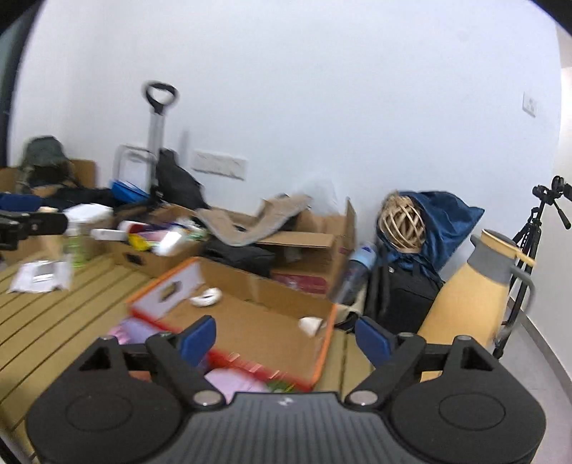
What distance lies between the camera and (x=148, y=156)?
1133mm

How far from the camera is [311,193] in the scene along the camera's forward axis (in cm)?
100.5

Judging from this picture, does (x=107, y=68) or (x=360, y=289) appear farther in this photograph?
(x=107, y=68)

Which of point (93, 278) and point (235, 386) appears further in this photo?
point (93, 278)

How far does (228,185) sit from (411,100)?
2.767 feet

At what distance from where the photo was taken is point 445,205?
778 millimetres

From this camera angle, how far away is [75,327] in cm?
37.6

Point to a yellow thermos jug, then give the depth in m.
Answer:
[468,303], 0.339 m

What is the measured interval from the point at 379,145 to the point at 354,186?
7.76 inches

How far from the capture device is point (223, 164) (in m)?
1.081

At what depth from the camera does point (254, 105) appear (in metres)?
0.955

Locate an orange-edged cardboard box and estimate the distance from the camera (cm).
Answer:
(250, 321), 52.8 cm

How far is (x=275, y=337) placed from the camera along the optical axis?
1.645ft

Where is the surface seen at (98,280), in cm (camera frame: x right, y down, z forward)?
(-45.3, 5.2, 52.3)

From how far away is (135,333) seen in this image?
33.2 cm

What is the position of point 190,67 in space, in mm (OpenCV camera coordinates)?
(-445, -881, 929)

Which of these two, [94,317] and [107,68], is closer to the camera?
[94,317]

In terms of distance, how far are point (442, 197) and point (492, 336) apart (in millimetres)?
600

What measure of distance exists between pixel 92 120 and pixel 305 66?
127.3 centimetres
